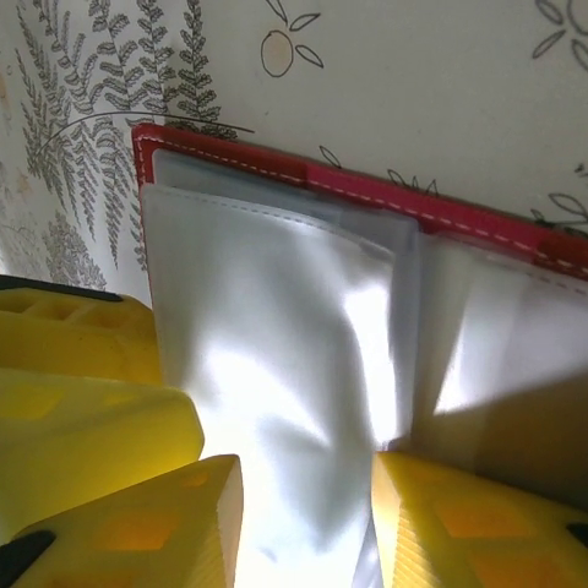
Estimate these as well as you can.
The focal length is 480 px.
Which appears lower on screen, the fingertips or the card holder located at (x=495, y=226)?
the fingertips
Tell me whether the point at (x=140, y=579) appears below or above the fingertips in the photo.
below
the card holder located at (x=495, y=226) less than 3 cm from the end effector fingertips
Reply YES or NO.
NO
